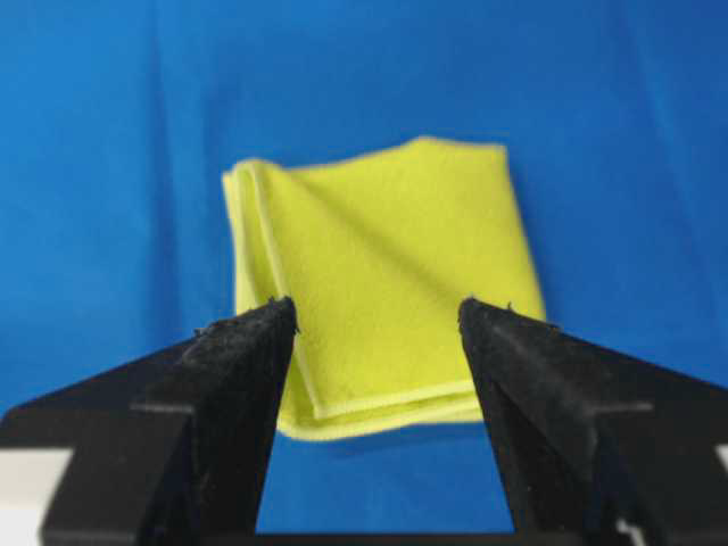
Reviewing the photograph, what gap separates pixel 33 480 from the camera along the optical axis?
0.069 metres

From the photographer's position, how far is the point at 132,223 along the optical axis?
39.4 cm

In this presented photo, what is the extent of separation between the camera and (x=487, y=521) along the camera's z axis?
34.8cm

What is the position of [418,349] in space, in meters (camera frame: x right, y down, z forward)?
(0.029, 0.033, 0.363)

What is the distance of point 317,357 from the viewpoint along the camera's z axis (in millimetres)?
360

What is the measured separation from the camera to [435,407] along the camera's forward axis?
357 mm

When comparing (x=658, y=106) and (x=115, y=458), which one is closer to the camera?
(x=115, y=458)

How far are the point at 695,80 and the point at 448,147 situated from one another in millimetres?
161

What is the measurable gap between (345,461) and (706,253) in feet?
0.739

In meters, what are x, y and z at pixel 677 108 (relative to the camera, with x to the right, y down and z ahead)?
(0.186, -0.102, 0.432)

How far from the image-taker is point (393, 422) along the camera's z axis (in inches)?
13.97

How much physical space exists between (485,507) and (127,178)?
253mm

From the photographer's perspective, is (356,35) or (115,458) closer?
(115,458)

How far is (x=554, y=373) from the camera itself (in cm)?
9.8

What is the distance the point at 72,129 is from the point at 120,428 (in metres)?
0.374

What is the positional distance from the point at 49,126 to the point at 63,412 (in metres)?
0.373

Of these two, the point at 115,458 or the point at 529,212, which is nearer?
the point at 115,458

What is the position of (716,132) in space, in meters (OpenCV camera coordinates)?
(0.207, -0.088, 0.428)

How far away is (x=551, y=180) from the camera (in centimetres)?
41.3

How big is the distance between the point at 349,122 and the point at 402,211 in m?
0.066

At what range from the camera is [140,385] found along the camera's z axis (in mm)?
91
